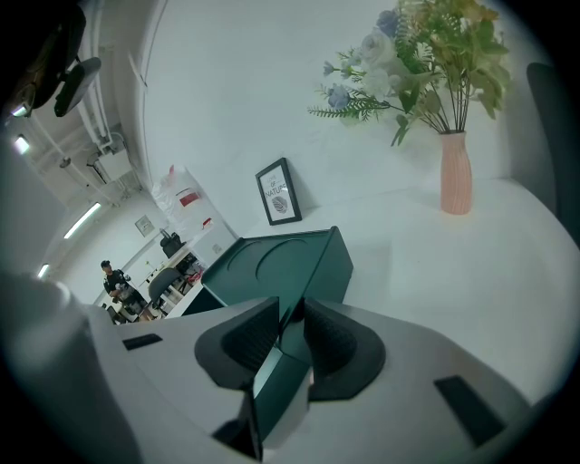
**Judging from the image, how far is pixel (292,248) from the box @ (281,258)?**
0.8 inches

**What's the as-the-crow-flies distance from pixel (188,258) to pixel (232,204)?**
116.1 inches

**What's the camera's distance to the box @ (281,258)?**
7.0 inches

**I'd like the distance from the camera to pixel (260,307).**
3.3 inches

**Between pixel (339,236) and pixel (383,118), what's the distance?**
11.1 inches

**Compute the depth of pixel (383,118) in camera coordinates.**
8.1 inches

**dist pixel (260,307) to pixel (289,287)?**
2.2 inches

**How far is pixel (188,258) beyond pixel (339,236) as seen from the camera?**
99.6 inches

